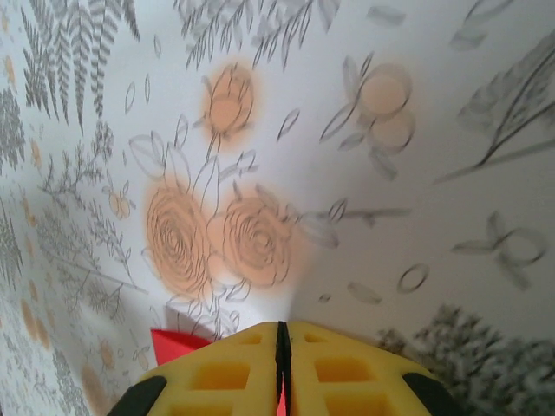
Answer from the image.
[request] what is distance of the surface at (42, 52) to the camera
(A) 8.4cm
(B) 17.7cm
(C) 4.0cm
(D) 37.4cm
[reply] B
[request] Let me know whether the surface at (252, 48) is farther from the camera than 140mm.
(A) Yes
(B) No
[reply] B
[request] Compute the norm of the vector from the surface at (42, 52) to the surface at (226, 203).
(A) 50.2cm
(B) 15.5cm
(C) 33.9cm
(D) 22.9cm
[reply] B
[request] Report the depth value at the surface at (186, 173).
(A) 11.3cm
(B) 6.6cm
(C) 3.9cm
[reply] A
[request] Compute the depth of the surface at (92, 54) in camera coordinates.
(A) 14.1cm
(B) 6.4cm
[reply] A
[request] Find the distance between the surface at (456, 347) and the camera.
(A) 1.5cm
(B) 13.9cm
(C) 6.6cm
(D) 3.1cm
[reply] C
